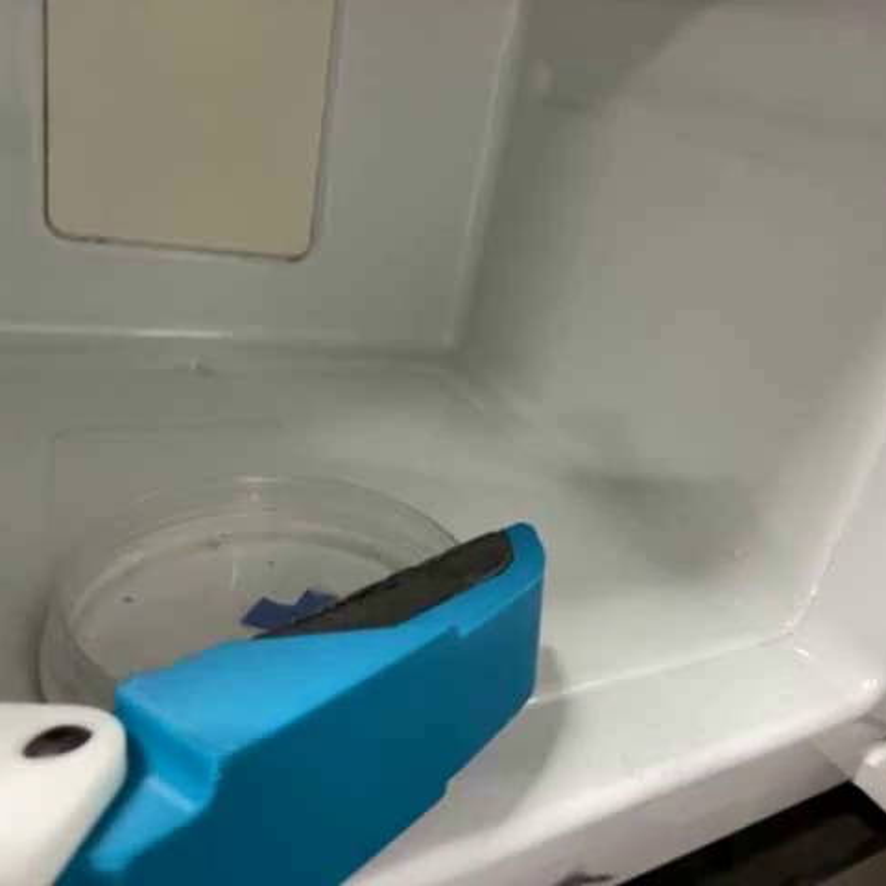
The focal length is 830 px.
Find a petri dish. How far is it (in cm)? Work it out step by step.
Location: (161, 586)
Endpoints: (41, 642), (367, 489)
Size in the image = sqrt((367 - 41)**2 + (642 - 489)**2) = 360 px
Actual size ~ 8.6 cm
Distance from the camera = focal length * actual size / size in the image = 830 * 8.6 / 360 = 19.8 cm
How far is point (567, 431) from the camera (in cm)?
34.2
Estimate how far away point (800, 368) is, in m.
0.251
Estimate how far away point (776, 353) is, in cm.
25.8
